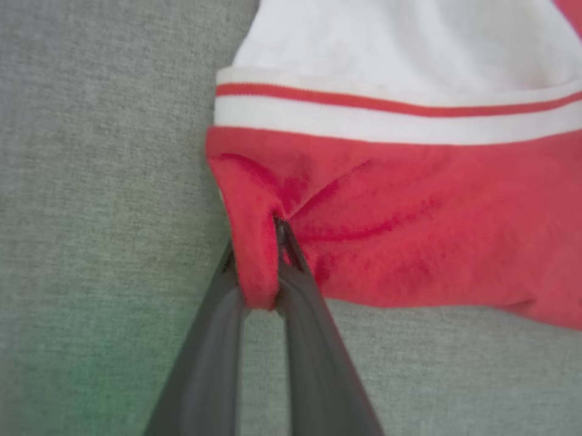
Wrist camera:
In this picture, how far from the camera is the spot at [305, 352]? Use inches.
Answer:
~2.5 in
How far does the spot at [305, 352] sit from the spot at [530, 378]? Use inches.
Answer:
~5.2 in
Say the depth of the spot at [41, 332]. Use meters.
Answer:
~0.078 m
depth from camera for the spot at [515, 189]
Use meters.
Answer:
~0.120 m
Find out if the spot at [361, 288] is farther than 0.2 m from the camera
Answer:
No
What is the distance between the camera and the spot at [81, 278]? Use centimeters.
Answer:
~8.1 cm
